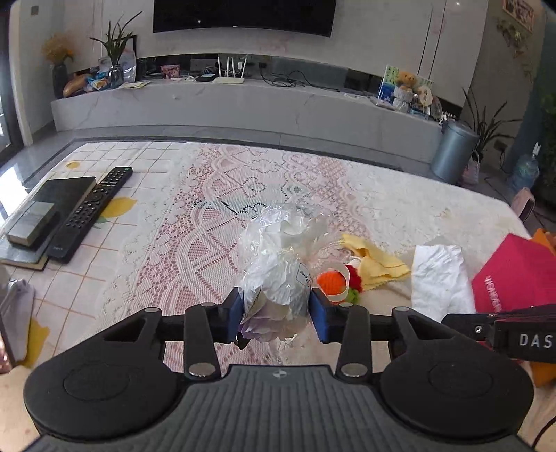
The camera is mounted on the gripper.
[INFO] excess range of the point at <223, 58> relative to the point at <217, 297>: 121 cm
[INFO] estimated depth of the point at <389, 143>: 158 cm
[INFO] distant one of the point at <197, 19>, the point at <101, 261>: the point at <197, 19>
[INFO] direct distance the point at <488, 279>–the point at <188, 356>: 32 cm
[INFO] the point at <188, 356> z-depth: 7 cm
[INFO] lens-to-point at <488, 279> distance: 23 cm
[INFO] Euclidean the point at <101, 261>–the point at <389, 143>: 176 cm
